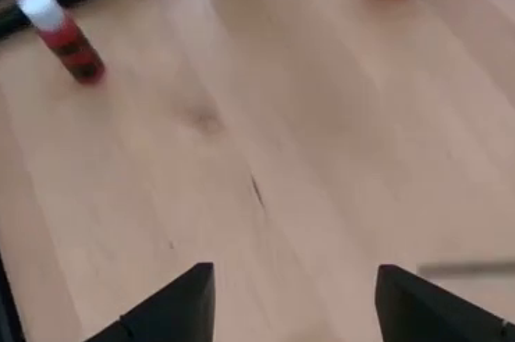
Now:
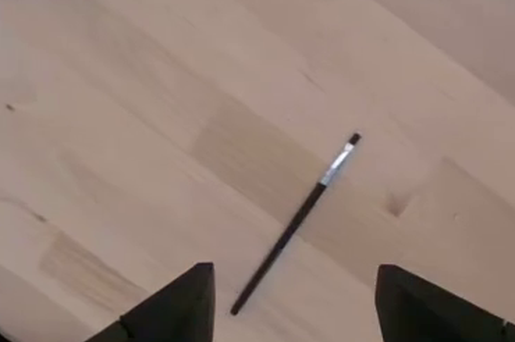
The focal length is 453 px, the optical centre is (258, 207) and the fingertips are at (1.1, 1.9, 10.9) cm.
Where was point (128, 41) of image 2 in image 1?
[278, 251]
